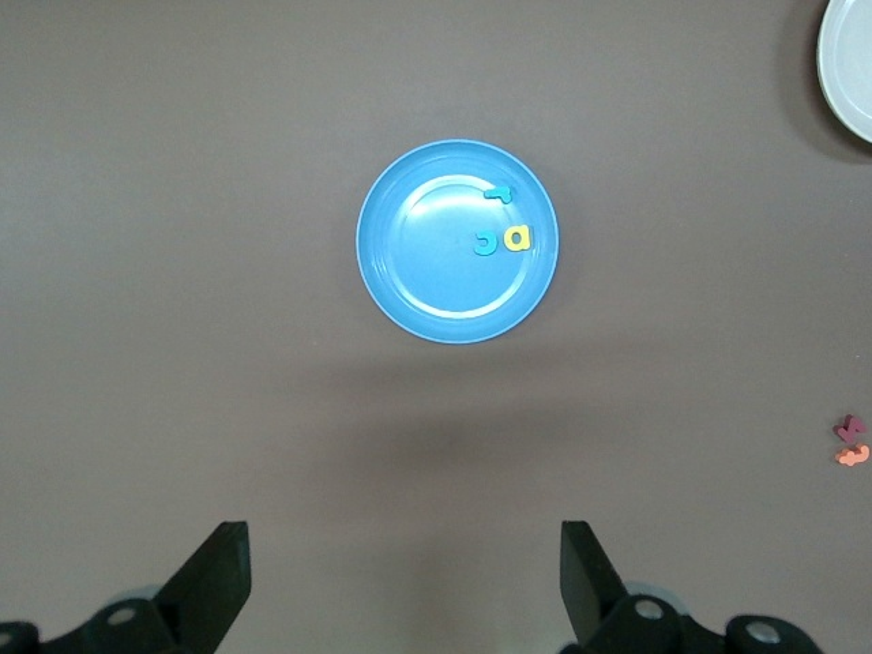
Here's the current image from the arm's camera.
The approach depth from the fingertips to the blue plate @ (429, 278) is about 38.6 centimetres.
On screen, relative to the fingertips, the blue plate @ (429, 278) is higher.
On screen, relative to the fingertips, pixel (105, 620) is lower.
